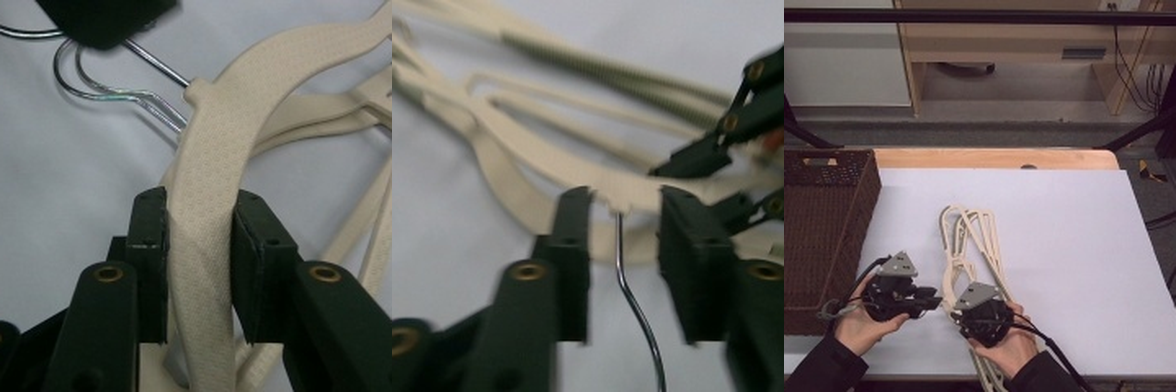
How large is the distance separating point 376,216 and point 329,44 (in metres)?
0.07

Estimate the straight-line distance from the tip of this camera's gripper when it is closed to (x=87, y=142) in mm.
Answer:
62

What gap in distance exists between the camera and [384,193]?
0.15 m

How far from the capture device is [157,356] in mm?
89

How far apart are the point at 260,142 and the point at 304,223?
0.04m

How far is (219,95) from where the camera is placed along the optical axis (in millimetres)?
90

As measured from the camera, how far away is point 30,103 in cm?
14.9

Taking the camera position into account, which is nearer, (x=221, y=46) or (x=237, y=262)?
(x=237, y=262)

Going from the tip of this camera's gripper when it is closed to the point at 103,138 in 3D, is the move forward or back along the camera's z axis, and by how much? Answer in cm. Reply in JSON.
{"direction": "forward", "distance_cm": 3.4}

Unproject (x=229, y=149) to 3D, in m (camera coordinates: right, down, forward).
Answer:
(0.008, -0.012, 0.090)

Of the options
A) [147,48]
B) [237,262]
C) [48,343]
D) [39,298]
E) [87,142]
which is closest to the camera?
[48,343]

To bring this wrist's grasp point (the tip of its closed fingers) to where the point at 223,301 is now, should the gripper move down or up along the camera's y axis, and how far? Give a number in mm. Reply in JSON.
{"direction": "down", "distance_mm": 20}

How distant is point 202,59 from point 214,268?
0.397 feet

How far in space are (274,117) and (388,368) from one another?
12.3 cm

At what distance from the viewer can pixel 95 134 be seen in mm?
147

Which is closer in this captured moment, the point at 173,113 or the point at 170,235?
the point at 170,235

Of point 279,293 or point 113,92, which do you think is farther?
point 113,92

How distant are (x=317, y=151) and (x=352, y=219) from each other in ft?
0.11

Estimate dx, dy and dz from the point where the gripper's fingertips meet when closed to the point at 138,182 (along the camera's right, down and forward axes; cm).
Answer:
(-2.2, -1.2, 2.7)

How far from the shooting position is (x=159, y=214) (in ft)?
0.27

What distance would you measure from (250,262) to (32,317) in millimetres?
78

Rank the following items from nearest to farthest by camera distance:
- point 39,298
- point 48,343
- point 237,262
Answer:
point 48,343 < point 237,262 < point 39,298

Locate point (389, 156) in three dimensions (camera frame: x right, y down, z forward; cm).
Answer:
(8.4, -1.7, 16.1)

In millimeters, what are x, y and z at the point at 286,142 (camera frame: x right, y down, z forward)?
(39, -23, 157)

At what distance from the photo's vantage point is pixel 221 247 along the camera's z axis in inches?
3.46

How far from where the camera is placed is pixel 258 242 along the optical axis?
0.07 metres

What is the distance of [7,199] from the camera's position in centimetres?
12.8
